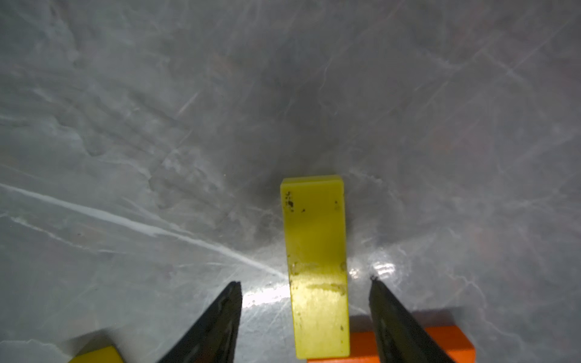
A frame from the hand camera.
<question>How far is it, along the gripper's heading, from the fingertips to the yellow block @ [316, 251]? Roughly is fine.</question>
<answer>1 centimeter</answer>
